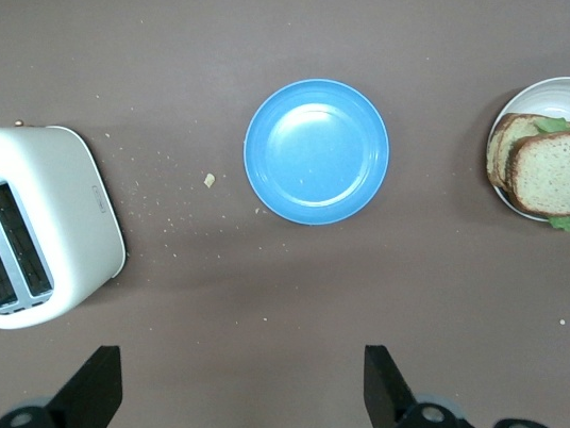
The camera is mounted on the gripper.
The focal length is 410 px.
Depth-wise, which is further back, the blue plate or the toaster? Answer: blue plate
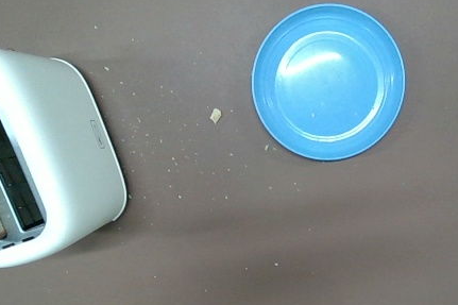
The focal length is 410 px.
Depth-wise, which is further back, the blue plate or the toaster? Answer: blue plate
